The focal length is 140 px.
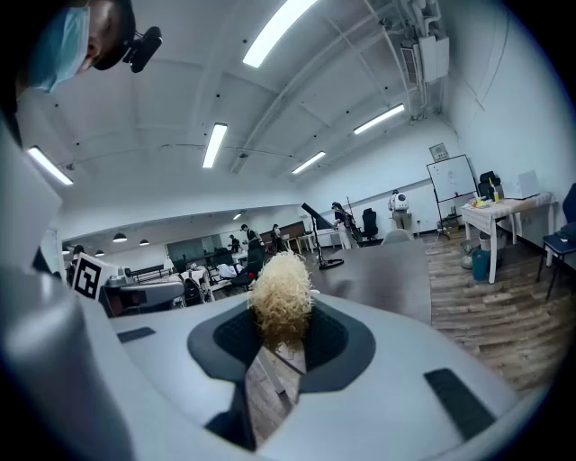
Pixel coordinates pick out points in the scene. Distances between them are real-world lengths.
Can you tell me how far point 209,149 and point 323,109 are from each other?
261.2 centimetres

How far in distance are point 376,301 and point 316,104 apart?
3.515 m

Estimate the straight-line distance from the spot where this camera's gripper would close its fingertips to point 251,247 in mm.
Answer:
2906

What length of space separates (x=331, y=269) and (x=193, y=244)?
4.562 metres

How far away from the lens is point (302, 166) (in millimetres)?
3848

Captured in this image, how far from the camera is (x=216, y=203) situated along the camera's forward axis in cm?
366.7

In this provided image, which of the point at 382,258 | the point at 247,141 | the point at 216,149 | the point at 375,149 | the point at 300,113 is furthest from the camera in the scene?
the point at 375,149

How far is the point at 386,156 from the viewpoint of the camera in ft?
10.436

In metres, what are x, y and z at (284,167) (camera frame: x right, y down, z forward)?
(-0.028, -2.105, 4.665)

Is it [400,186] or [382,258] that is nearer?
[382,258]

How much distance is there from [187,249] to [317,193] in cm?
513.9

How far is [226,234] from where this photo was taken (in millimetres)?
4665

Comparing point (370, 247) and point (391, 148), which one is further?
point (391, 148)

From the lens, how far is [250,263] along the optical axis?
2.580 metres

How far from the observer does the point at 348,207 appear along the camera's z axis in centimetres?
441.8

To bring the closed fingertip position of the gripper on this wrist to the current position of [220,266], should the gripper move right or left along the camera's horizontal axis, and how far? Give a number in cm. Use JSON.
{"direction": "left", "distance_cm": 141.2}

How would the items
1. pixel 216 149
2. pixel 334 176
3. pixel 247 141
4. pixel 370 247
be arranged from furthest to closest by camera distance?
pixel 334 176 → pixel 247 141 → pixel 216 149 → pixel 370 247

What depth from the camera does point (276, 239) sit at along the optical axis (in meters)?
5.459

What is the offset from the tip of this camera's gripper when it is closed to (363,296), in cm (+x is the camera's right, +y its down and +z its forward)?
(31.9, 23.1, 35.9)

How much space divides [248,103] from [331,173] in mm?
3568

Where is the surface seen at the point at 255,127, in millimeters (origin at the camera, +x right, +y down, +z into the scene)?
(-684, -2222, 2615)

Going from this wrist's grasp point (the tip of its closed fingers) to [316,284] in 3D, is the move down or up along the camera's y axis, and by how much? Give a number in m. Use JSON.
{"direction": "down", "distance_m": 0.281}

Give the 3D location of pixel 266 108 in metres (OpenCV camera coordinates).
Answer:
(-0.396, -2.492, 2.321)

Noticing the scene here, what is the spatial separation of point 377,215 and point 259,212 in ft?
14.261

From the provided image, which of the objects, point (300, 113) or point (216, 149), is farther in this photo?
point (300, 113)

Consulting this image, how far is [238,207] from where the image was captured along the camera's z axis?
13.233 ft

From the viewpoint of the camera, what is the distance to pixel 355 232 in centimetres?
371.0
